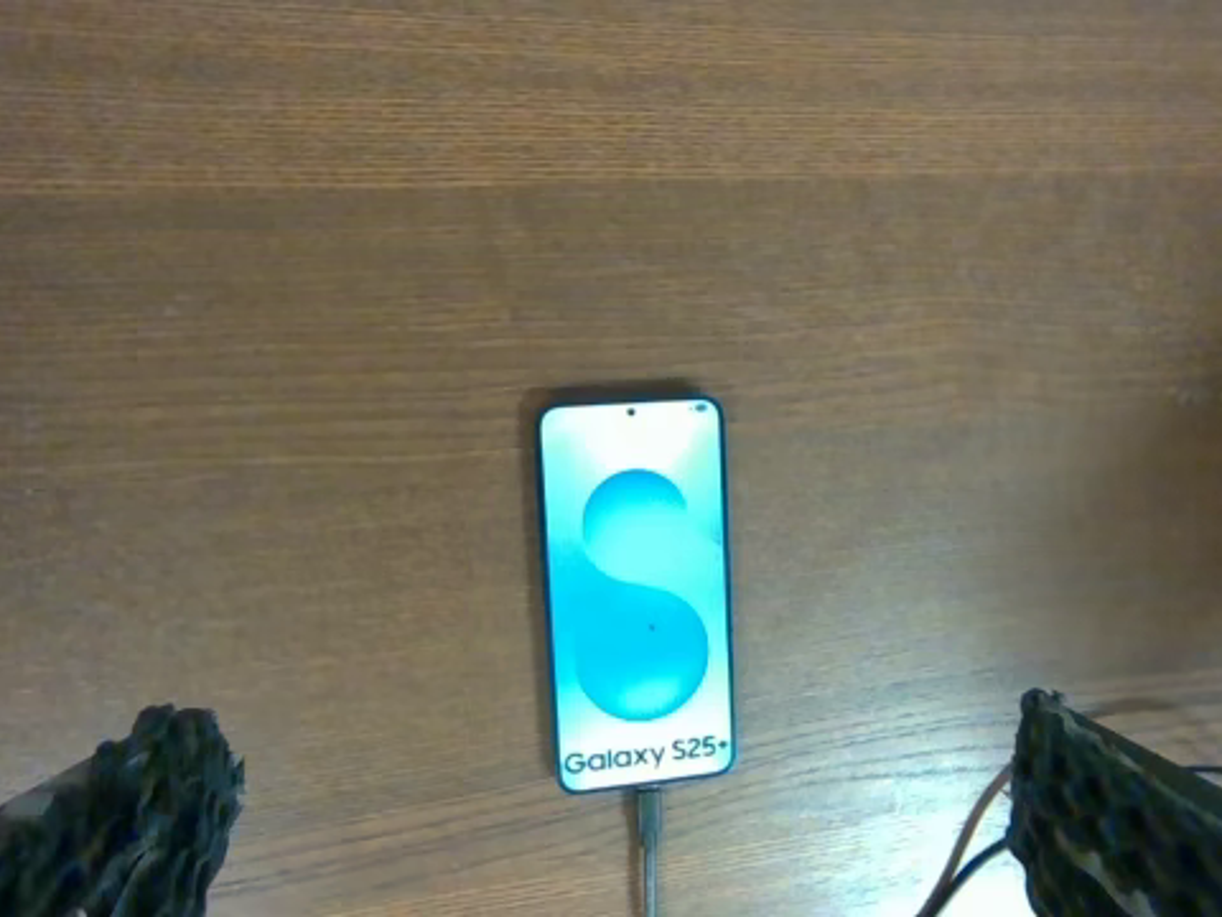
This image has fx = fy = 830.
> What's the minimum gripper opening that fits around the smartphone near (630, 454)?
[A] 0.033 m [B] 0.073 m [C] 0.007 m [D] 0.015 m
[B]
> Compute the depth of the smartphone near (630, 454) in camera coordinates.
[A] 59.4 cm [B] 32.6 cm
[B]
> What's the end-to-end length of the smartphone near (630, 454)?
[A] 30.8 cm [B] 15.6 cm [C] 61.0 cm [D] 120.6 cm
[B]
